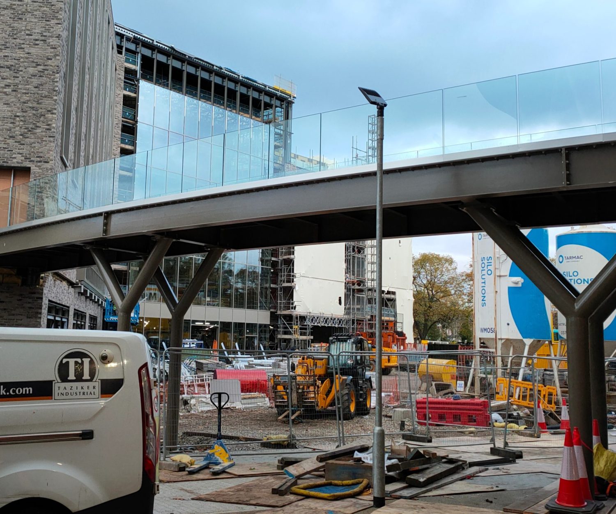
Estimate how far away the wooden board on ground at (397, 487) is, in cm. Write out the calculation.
Endpoints: (386, 494), (407, 484)
Actual span: about 35.4 cm
Span in pixels = sqrt((407 - 386)^2 + (494 - 484)^2) = 23 px
Focal length: about 650 px
Distance = focal length * actual span / span in pixels = 650 * 35.4 / 23 = 1000.4 cm
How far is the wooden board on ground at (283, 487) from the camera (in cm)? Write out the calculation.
Endpoints: (273, 494), (297, 478)
Actual span: about 41.8 cm
Span in pixels = sqrt((297 - 273)^2 + (494 - 478)^2) = 29 px
Distance = focal length * actual span / span in pixels = 650 * 41.8 / 29 = 936.9 cm
